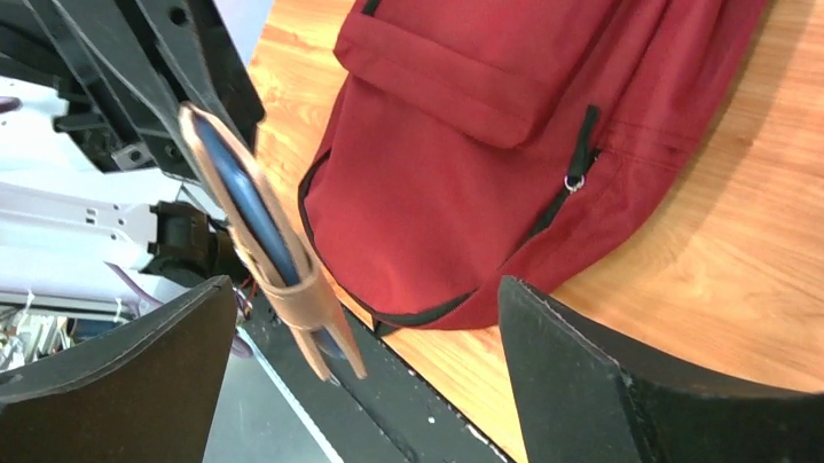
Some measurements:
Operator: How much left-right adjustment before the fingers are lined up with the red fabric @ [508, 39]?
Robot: 0.099 m to the right
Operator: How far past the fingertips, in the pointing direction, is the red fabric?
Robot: 0.220 m
